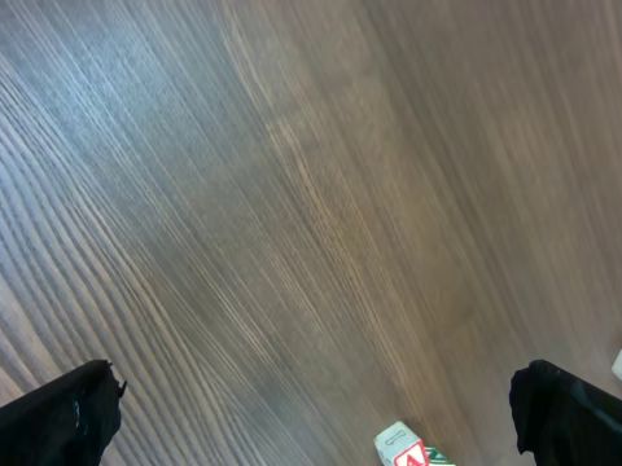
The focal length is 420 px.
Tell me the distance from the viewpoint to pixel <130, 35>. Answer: About 0.252 meters.
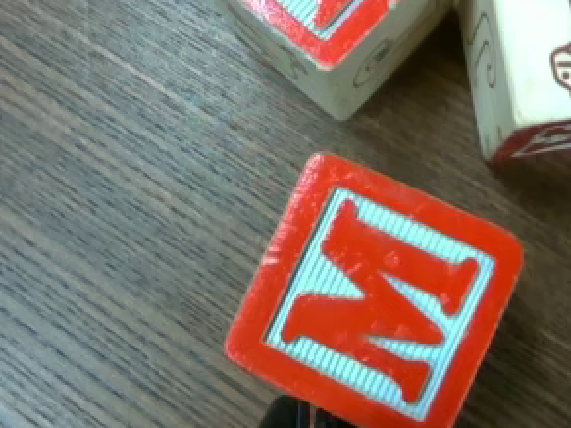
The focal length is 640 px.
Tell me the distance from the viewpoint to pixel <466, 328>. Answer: About 0.078 meters.
